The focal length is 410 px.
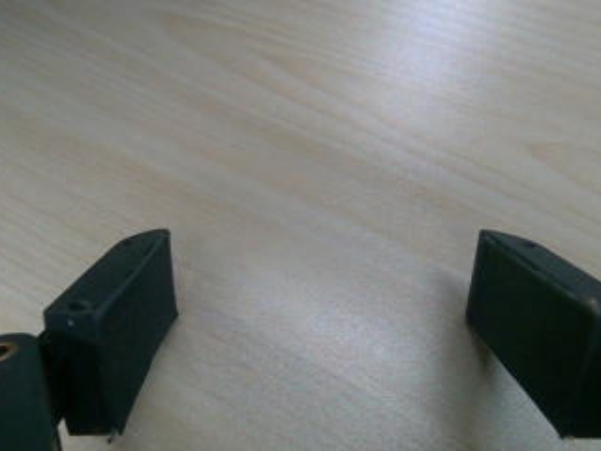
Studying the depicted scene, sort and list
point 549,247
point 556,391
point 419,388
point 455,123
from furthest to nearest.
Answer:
point 455,123 → point 549,247 → point 419,388 → point 556,391

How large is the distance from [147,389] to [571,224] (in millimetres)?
125

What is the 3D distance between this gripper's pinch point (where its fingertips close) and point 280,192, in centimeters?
2.2

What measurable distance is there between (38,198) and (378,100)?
114 mm

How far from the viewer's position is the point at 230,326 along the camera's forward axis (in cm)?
10.3

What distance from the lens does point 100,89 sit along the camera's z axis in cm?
14.2

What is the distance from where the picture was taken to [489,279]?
8.4 cm

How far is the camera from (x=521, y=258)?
0.08 metres

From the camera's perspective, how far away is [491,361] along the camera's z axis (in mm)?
102

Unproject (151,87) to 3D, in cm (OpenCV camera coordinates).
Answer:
(-5.3, -4.9, 14.3)

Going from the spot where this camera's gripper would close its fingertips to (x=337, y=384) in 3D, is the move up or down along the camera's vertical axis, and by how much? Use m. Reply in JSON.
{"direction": "down", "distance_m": 0.031}

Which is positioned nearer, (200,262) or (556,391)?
(556,391)

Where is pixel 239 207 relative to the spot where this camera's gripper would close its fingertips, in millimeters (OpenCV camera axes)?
(-22, -12, 8)

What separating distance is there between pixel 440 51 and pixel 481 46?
0.055 feet

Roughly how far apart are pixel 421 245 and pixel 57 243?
0.338 ft

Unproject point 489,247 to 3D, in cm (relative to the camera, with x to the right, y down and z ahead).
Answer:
(3.8, 0.4, 8.3)

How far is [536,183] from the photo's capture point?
128 millimetres

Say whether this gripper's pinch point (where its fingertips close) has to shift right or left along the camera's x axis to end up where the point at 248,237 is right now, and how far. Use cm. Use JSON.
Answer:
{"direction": "left", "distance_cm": 1.9}

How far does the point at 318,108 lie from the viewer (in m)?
0.14

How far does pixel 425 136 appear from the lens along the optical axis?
0.445 feet

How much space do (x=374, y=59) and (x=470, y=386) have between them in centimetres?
11.4

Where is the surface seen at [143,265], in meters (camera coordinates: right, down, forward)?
(-0.029, 0.007, 0.074)

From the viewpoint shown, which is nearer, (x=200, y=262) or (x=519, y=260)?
(x=519, y=260)

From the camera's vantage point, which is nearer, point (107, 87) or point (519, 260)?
point (519, 260)

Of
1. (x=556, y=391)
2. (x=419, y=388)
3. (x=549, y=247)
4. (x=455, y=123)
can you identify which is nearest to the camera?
(x=556, y=391)

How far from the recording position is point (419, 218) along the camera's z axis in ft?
0.40

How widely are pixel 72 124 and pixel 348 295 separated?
0.11 m
